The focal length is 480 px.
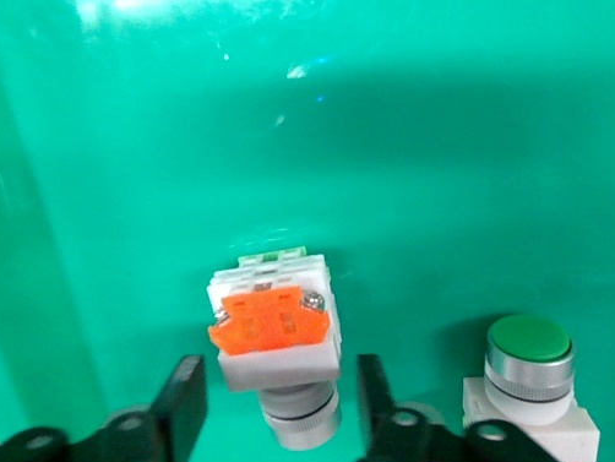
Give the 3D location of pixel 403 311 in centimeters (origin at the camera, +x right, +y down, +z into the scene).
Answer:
(3.5, 2.9, 17.2)

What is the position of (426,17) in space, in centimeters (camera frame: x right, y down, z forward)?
(3.4, -6.1, 13.4)

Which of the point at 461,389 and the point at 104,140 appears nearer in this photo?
the point at 104,140

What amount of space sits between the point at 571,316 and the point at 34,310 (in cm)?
18.8

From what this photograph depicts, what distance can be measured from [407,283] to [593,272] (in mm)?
64

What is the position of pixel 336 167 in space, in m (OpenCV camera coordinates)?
(0.009, -0.021, 0.153)

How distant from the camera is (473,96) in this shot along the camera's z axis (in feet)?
0.47

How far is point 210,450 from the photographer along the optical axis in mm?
202

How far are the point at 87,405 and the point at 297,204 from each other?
0.12 metres

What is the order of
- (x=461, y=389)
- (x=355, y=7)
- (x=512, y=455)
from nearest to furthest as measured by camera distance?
(x=512, y=455), (x=355, y=7), (x=461, y=389)

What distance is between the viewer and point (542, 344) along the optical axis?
0.15 meters

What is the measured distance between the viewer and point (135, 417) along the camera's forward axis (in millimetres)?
119

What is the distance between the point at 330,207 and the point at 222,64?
0.06 meters

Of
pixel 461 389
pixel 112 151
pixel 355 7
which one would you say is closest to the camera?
pixel 355 7

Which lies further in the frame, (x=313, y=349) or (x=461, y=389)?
(x=461, y=389)

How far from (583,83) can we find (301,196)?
9.2 centimetres

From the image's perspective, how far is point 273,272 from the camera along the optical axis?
0.500 ft

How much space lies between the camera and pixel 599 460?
0.632ft

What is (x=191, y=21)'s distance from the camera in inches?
5.43

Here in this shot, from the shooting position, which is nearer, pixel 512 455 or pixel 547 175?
pixel 512 455

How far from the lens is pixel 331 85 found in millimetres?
143

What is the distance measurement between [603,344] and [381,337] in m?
0.08

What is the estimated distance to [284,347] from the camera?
0.482ft
